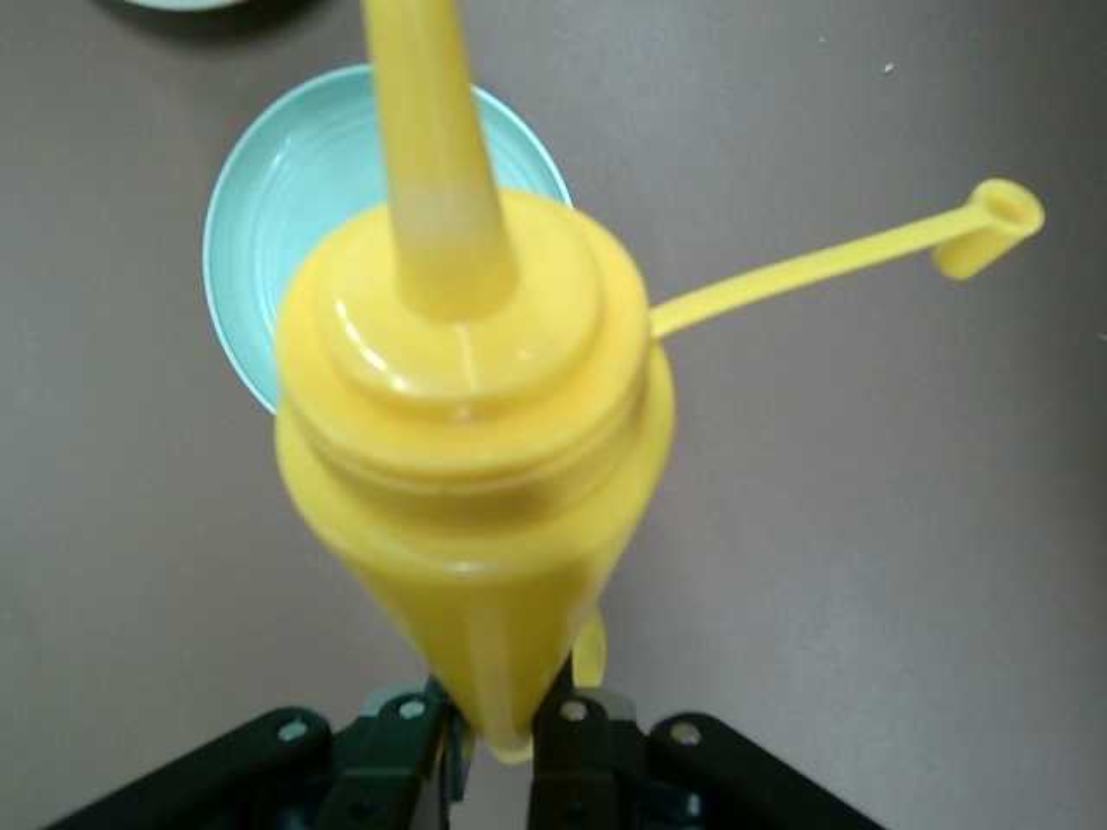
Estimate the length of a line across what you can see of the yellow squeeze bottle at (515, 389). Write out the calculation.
Actual size: about 5.0 cm
Endpoints: (278, 325), (670, 431)
Size in the image = sqrt((670 - 278)^2 + (431 - 325)^2) = 406 px
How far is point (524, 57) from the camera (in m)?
0.34
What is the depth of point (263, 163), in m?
0.35
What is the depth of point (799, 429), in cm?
35.9
